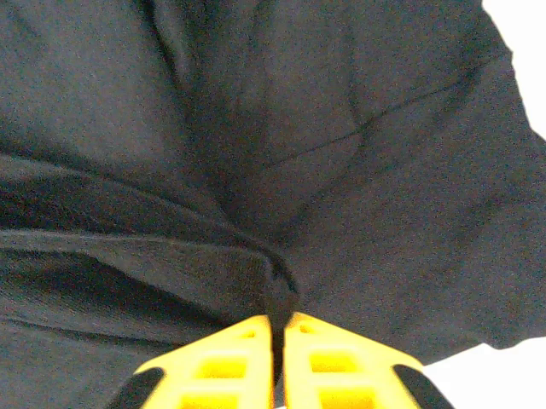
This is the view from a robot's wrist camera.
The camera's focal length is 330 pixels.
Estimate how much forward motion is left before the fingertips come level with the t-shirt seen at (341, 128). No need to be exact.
Looks like 7 cm.
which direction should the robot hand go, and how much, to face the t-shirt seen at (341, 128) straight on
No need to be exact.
Shift it 3 cm right and 4 cm up.
